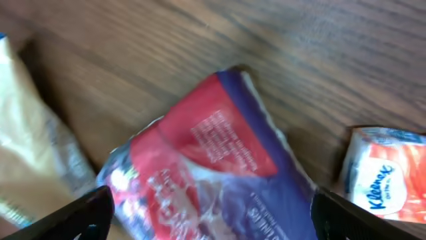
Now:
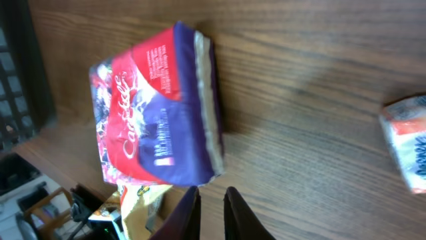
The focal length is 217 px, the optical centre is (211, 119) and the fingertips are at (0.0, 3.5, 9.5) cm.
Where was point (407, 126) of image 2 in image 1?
[381, 151]
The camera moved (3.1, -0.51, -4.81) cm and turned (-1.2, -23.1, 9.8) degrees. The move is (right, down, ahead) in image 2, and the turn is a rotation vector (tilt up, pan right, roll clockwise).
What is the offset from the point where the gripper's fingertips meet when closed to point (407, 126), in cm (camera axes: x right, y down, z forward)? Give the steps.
Same point in image 1: (381, 151)
Lens distortion: small
With the camera's turn undone = (381, 151) rotated by (1.2, 23.1, -9.8) degrees = (610, 106)
Parallax in x = 610 - 407 = 203 px
Pixels from centre = 610 - 211 = 399 px
Depth = (focal length · move right - pixels from centre · move ahead) / parallax = (217 · 3.1 - 399 · (-4.81)) / 203 = (672.7 - (-1919.19)) / 203 = 2591.89 / 203 = 12.8 cm
Right of the camera = (x - centre x) · depth / focal length = (407 - 211) · 12.8 / 217 = 11.6 cm
Down from the camera = (y - centre y) · depth / focal length = (126 - 119) · 12.8 / 217 = 0.4 cm
Offset = (right, down, depth) - fingertips = (11.6, 0.4, 12.8) - (0.0, 3.5, 9.5) = (11.6, -3.1, 3.3) cm
Would the fingertips close on that exact spot? no
